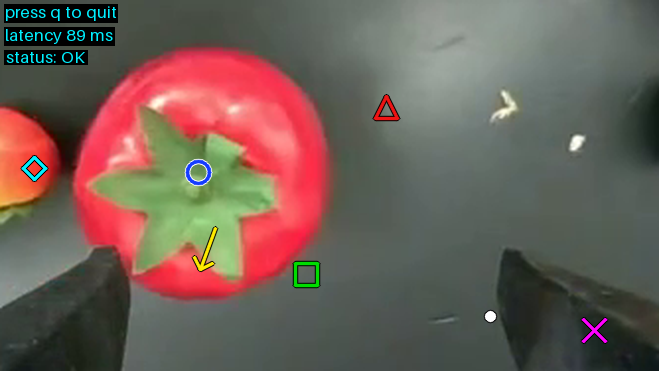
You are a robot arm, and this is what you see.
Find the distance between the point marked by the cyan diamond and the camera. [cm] 17.7 centimetres.
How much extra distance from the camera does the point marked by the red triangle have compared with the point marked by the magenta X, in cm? 13.4 centimetres.
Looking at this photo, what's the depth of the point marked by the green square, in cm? 22.7 centimetres.
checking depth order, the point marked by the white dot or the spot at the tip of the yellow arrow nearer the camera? The spot at the tip of the yellow arrow.
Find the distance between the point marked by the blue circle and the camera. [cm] 15.0 centimetres.
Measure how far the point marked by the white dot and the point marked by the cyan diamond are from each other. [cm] 16.7 centimetres.
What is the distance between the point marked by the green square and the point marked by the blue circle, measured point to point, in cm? 8.7 centimetres.
